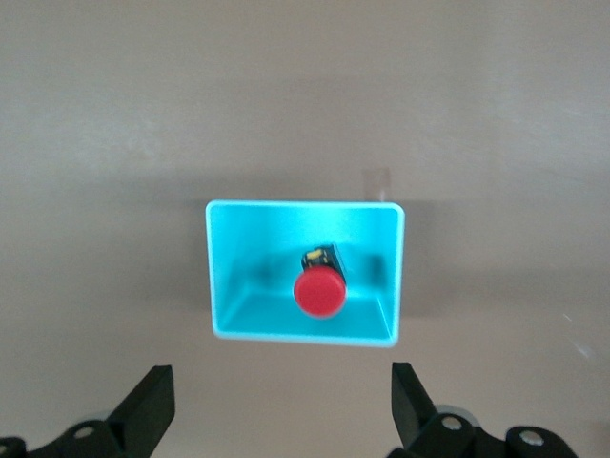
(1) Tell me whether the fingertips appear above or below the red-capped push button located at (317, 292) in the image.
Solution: In the image, the fingertips are below the red-capped push button located at (317, 292).
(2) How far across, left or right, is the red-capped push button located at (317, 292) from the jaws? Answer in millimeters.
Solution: Approximately 17 millimeters right.
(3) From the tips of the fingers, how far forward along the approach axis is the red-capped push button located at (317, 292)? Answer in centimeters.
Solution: That'd be 10.5 centimeters.
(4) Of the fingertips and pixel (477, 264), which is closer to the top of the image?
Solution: Pixel (477, 264) is closer to the top edge than the fingertips.
